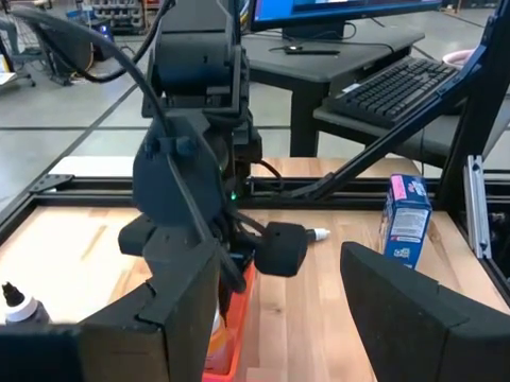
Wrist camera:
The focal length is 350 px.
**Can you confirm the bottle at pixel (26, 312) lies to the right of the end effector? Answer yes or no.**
No

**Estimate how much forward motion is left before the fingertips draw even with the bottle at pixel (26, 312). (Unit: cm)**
Approx. 17.5cm

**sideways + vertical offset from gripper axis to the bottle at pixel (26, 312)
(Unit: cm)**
Left 22.8cm / down 16.6cm

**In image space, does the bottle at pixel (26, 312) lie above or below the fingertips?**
Below

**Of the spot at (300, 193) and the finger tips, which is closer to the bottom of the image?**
The finger tips

